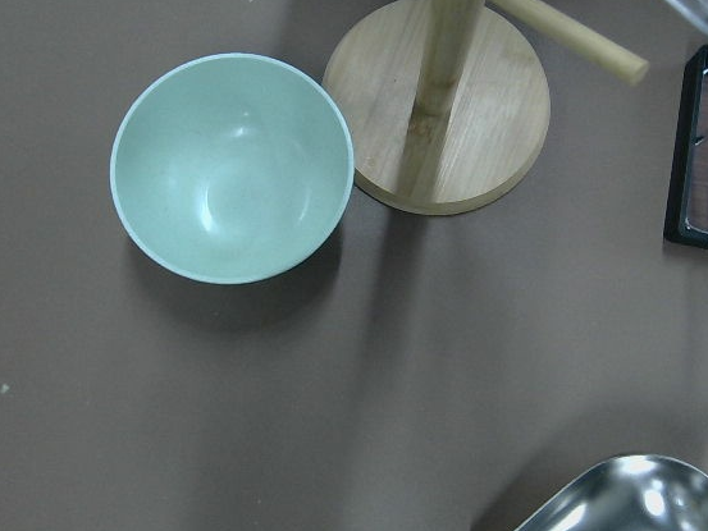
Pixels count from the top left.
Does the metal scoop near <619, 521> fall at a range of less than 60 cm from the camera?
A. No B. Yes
B.
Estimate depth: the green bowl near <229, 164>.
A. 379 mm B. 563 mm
A.
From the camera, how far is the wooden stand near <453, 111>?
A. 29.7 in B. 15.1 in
B.
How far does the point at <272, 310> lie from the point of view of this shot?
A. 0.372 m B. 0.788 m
A.
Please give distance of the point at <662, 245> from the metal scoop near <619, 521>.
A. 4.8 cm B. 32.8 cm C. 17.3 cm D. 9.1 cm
C.
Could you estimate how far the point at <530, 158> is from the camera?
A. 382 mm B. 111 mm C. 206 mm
A.
